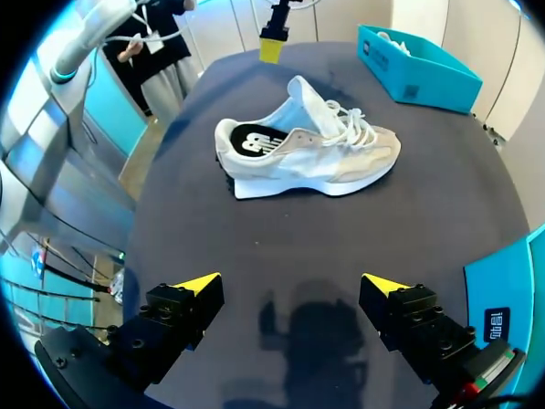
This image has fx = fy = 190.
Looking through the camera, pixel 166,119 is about 102 cm away.
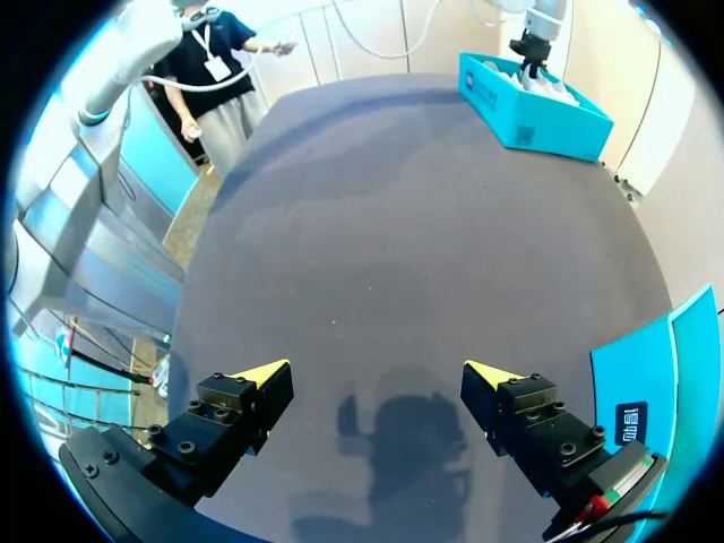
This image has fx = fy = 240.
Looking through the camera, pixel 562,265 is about 27 cm away.
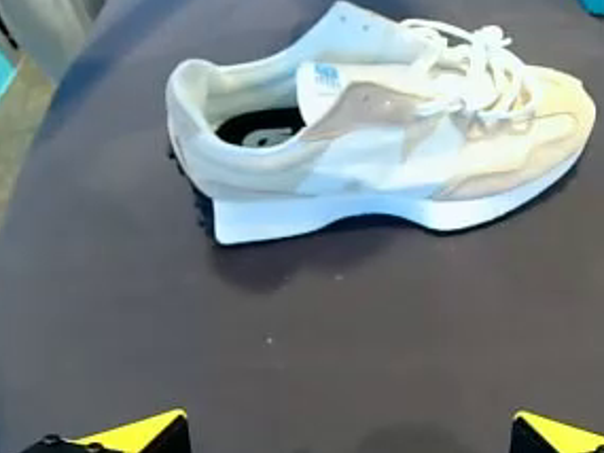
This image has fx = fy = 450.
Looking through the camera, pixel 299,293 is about 29 cm away.
